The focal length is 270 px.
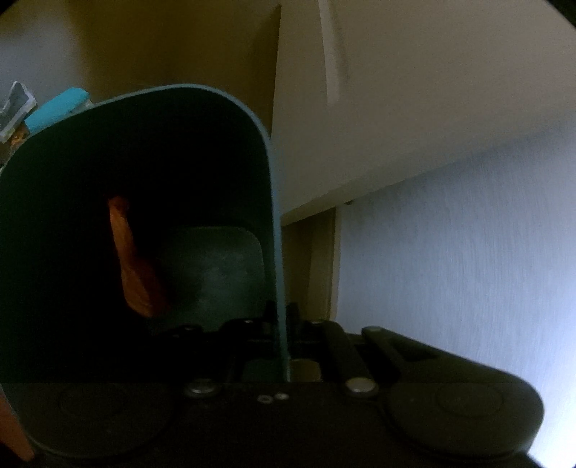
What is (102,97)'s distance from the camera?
31.5 cm
